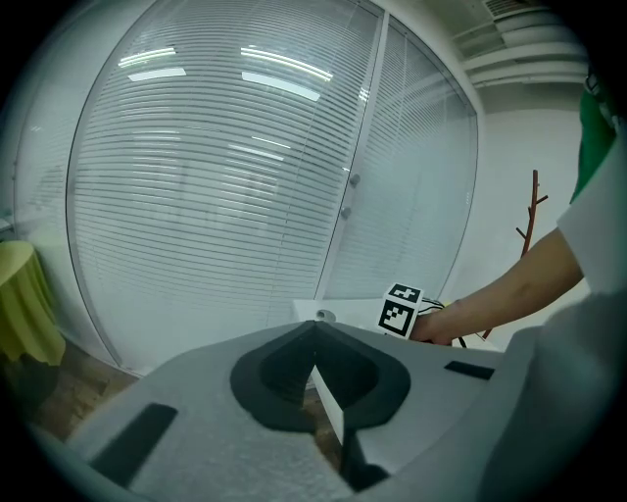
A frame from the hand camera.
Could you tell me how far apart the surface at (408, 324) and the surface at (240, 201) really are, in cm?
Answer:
They're about 47.1 cm apart.
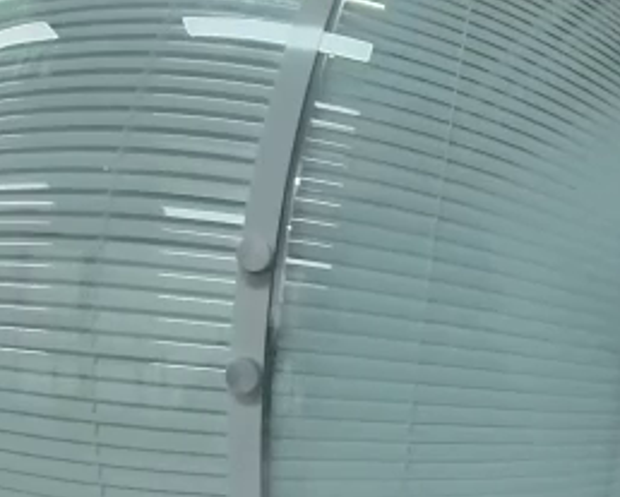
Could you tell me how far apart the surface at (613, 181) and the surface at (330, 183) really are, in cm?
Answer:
They're about 37.6 cm apart.
